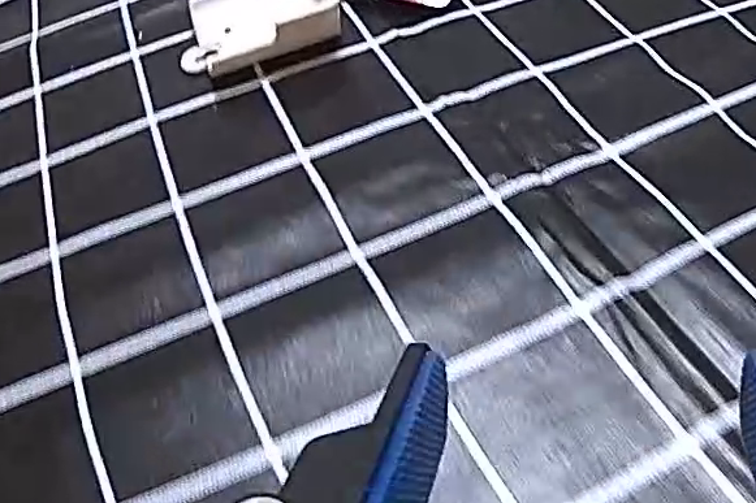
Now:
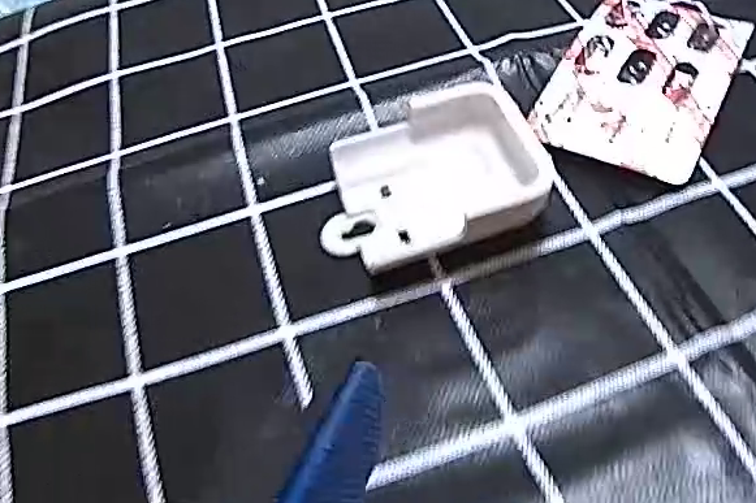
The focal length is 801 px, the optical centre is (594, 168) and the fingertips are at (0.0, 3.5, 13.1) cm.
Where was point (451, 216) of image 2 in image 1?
[267, 30]
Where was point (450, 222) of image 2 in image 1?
[266, 33]
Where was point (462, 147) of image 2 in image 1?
out of view
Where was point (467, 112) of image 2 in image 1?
out of view
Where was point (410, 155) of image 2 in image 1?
[246, 4]
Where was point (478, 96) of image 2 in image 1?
out of view
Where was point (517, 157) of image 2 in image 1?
out of view
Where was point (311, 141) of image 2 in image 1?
[178, 7]
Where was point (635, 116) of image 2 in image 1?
out of view
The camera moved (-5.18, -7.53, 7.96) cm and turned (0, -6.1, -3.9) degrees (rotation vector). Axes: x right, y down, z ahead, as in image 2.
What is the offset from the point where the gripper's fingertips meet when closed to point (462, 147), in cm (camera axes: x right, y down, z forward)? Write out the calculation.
Match in image 1: out of view, so can't triangulate
Depth by eye ≈ 25.2 cm
Right of the camera = (x - centre x) * depth / focal length = (462 - 594) * 25.2 / 801 = -4.2 cm
Down from the camera = (y - centre y) * depth / focal length = (147 - 168) * 25.2 / 801 = -0.7 cm
Offset = (right, down, depth) - fingertips = (-4.2, -0.7, 25.2) - (0.0, 3.5, 13.1) = (-4.2, -4.2, 12.1) cm
If I closed now, would that point be between the fingertips? no
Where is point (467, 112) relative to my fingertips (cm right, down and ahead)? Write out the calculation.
Match in image 1: out of view, so can't triangulate
Depth by eye ≈ 25.5 cm
Right of the camera = (x - centre x) * depth / focal length = (467 - 594) * 25.5 / 801 = -4.0 cm
Down from the camera = (y - centre y) * depth / focal length = (112 - 168) * 25.5 / 801 = -1.8 cm
Offset = (right, down, depth) - fingertips = (-4.0, -1.8, 25.5) - (0.0, 3.5, 13.1) = (-4.0, -5.3, 12.4) cm
If I closed now, would that point be between the fingertips? no
